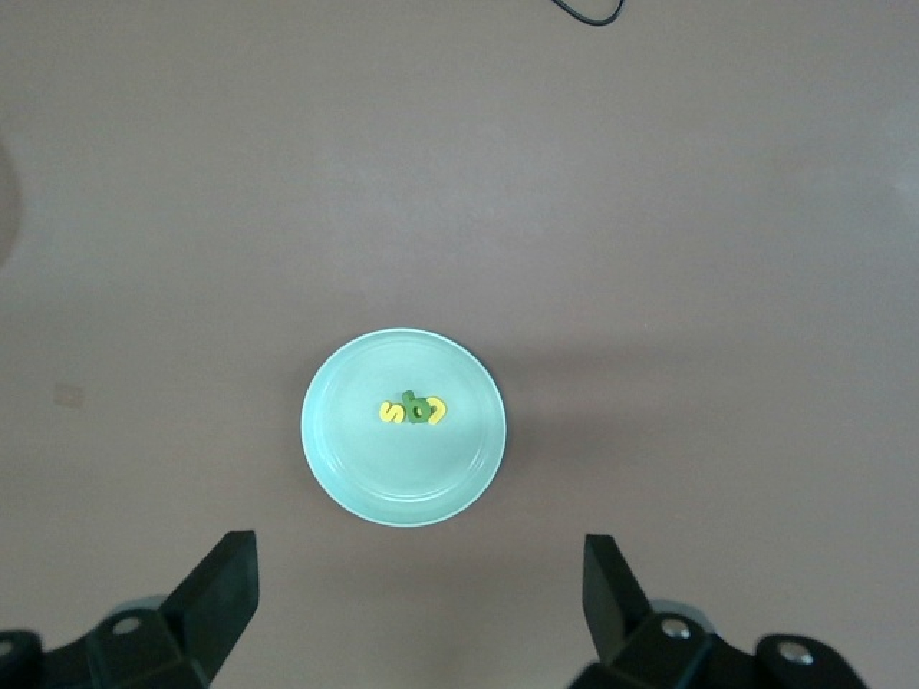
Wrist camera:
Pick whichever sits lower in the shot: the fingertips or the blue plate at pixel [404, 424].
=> The fingertips.
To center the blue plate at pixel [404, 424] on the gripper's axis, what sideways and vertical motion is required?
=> 4.4 centimeters to the left, then 6.3 centimeters down.
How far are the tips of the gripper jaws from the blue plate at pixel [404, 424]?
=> 39.5 centimeters.
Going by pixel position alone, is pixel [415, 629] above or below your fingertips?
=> Below.
